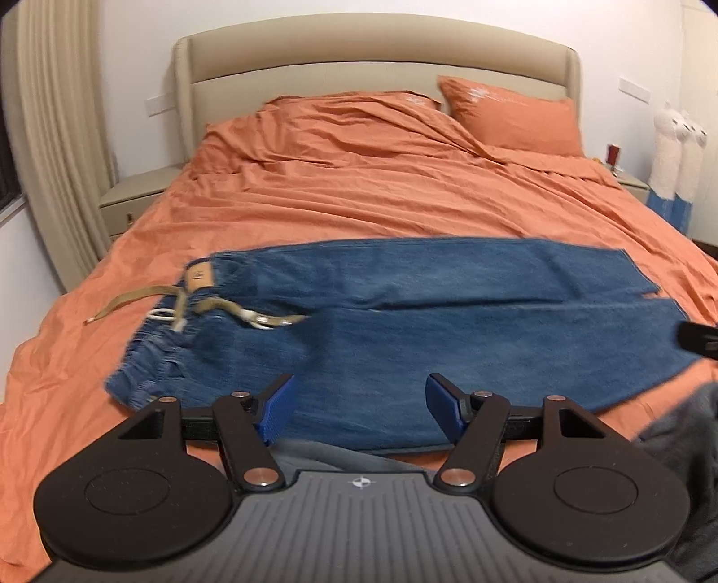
The surface at (461, 139) is at a depth of 39.2 in.
For the surface at (343, 188) versus the surface at (526, 356), closer to the camera is the surface at (526, 356).
The real-world distance between the surface at (461, 139) and the surface at (297, 485) is approximately 45.4 in.
In this image, the depth of the surface at (297, 485) is roughly 2.3 in.
Looking at the surface at (85, 332) and the surface at (303, 41), what sits nearer the lens is the surface at (85, 332).
The distance of the surface at (303, 41) from the surface at (363, 411) is about 54.7 in.
